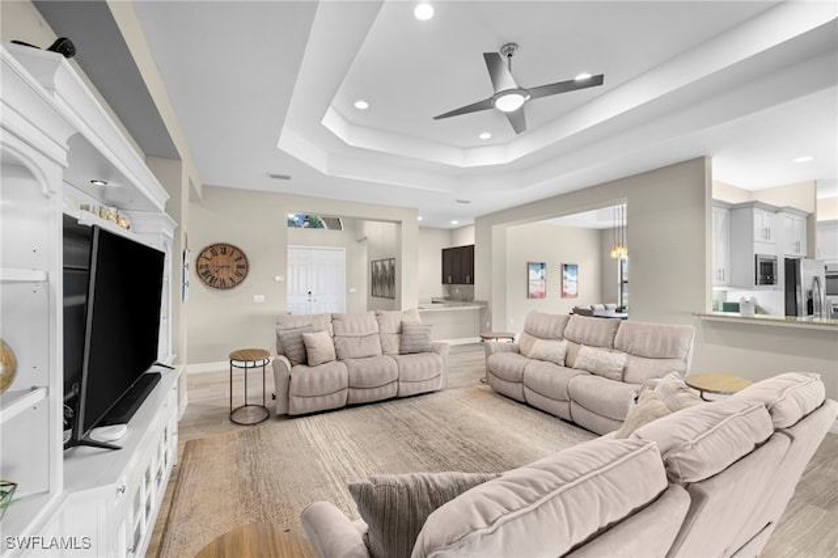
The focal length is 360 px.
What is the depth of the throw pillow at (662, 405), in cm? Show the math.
Endpoints: (614, 432), (699, 392)
True size ~ 42.5 cm
Apparent size = sqrt((699 - 614)**2 + (432 - 392)**2) = 94 px
Depth = focal length * true size / apparent size = 360 * 42.5 / 94 = 162.8 cm
